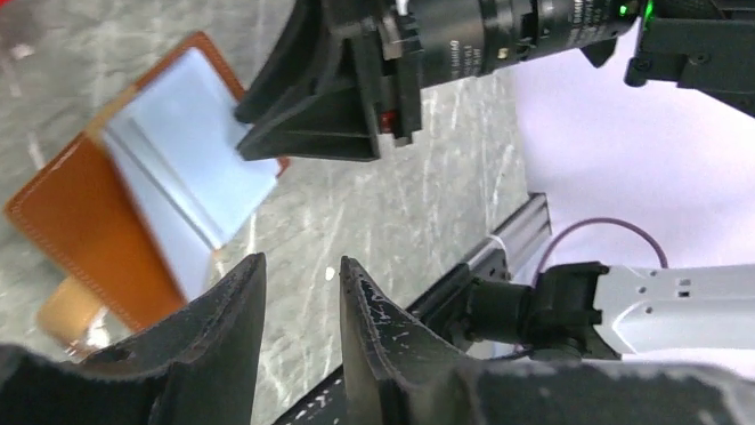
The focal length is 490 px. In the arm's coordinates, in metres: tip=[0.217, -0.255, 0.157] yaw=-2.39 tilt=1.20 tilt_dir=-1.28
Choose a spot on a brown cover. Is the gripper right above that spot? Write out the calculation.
Brown cover: pixel (73, 213)
Going straight down, the gripper lands at: (109, 260)
Gap right in the picture: about -0.016 m
Gap up in the picture: about 0.021 m
Picture right, in the arm's axes = (cos(yaw), sin(yaw)) = (cos(-2.39), sin(-2.39)) = (-0.731, -0.683)
Picture up, in the arm's axes = (-sin(yaw), cos(yaw)) = (0.683, -0.731)
Move = gap right * picture right + gap up * picture up = -0.016 * (-0.731, -0.683) + 0.021 * (0.683, -0.731) = (0.026, -0.004) m
Target = tip + move = (0.217, -0.255) + (0.026, -0.004) = (0.243, -0.259) m
Distance to move = sqrt(0.026^2 + (-0.004)^2) = 0.026 m
Lined up (within 0.02 m)? 0.026 >= 0.02, so no
